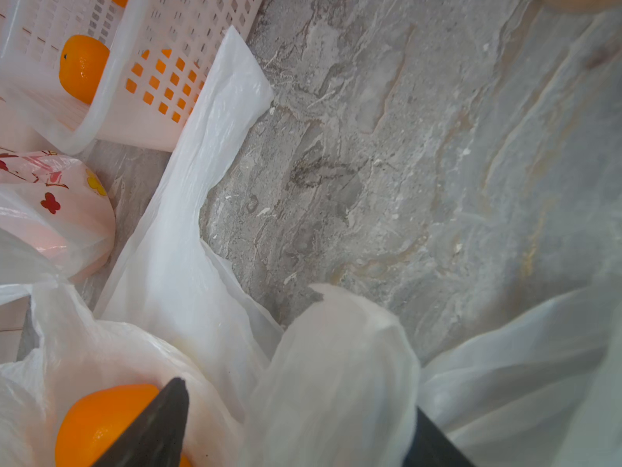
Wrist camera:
### If this photo were printed and then turned round through a half circle, which side would the white perforated basket at (161, 37) be on, right or left?
right

### Swinging the camera to the right, is the white perforated basket at (161, 37) lost from view later or earlier than the middle of the current shot?
earlier

### Is the orange at (84, 57) closer to the image's right edge than to its left edge?
no

### If a crop mistakenly cut the orange at (84, 57) out of the photo, which half was kept, left or right?
right

